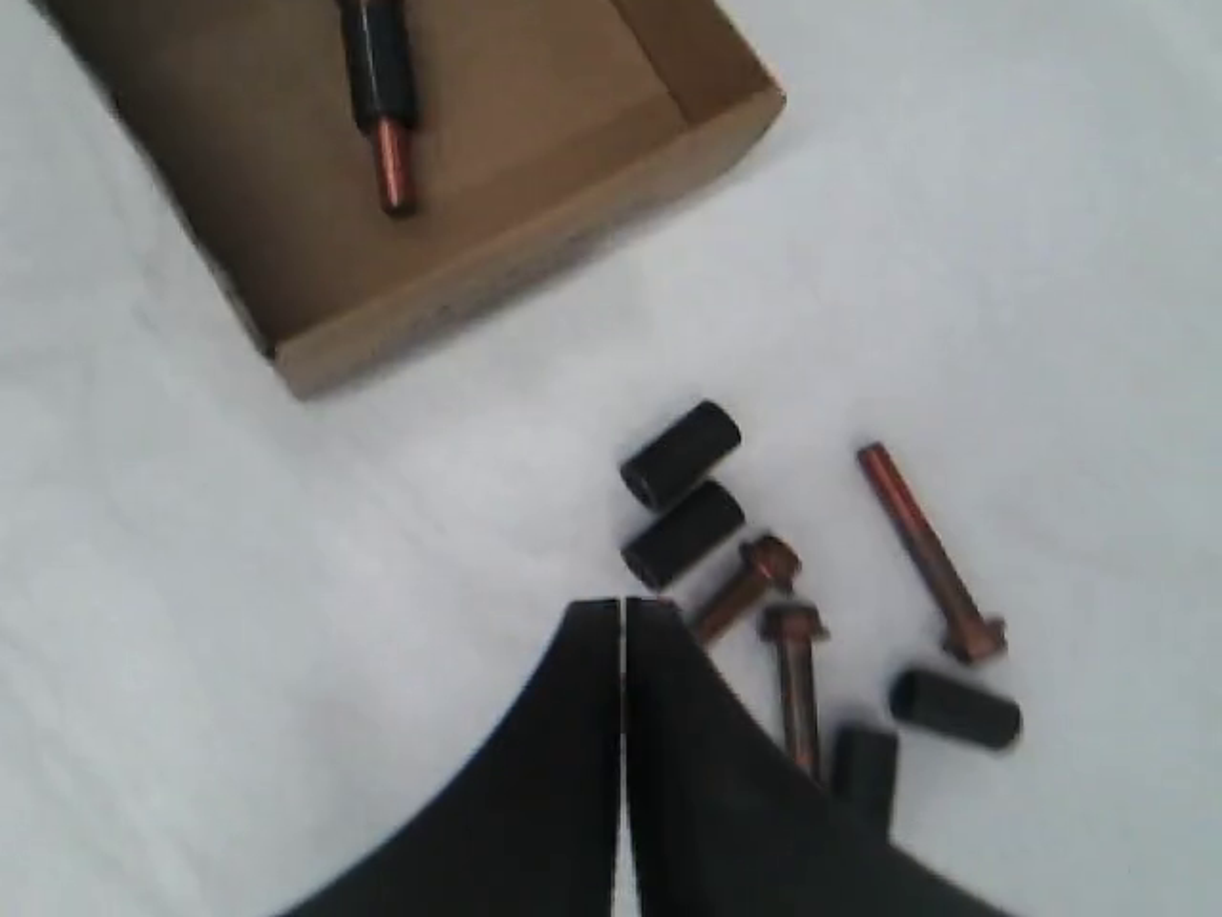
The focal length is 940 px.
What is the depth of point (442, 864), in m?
0.064
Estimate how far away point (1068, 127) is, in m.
0.344
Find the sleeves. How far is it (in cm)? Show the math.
Position in the image: (682, 453)
Edges: (633, 496), (730, 418)
Apparent size = √((730 - 633)² + (496 - 418)²) = 124 px
True size ≈ 3.7 cm
Depth = focal length · true size / apparent size = 940 · 3.7 / 124 = 28.0 cm
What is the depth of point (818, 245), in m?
0.316
